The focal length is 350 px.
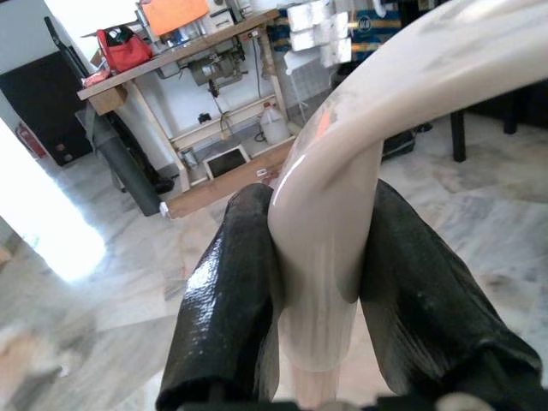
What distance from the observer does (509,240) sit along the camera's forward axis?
0.931 metres

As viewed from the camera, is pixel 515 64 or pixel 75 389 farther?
pixel 75 389

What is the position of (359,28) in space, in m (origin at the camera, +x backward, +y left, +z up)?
(-1.356, -0.337, 0.668)

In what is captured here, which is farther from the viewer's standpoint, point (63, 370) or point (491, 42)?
point (63, 370)

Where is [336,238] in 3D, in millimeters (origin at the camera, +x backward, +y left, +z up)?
(-65, -12, -7)

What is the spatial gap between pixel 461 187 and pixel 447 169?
121 millimetres

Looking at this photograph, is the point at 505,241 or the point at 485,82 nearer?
the point at 485,82

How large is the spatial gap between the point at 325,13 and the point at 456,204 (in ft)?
3.124

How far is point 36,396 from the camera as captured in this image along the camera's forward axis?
1.058 meters

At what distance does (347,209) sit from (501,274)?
1.007 metres

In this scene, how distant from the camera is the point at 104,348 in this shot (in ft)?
3.686

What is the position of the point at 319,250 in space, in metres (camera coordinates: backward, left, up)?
(-0.067, -0.009, -0.010)

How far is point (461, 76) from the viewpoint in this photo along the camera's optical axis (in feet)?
0.208

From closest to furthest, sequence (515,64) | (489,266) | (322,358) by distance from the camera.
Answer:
(515,64)
(322,358)
(489,266)

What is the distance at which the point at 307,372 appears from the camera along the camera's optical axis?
0.105m

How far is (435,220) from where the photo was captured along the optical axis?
1074 millimetres

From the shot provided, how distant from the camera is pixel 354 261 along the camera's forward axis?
0.072 meters

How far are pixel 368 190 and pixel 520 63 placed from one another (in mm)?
34

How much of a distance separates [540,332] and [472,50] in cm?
95.5

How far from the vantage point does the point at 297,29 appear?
1.483 meters

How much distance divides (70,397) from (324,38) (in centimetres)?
156.2

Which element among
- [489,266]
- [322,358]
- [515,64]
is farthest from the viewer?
[489,266]

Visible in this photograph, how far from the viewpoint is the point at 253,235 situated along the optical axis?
70 millimetres
